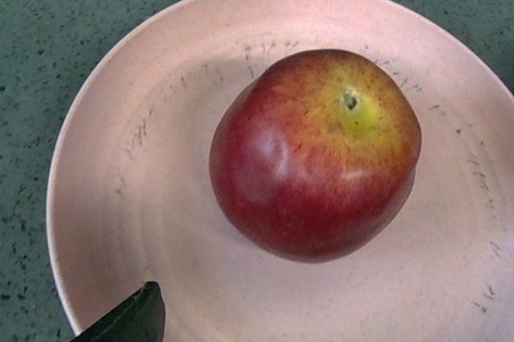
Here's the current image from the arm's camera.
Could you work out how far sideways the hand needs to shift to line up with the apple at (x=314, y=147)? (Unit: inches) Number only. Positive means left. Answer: +0.4
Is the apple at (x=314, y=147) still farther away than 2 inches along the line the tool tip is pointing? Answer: Yes.
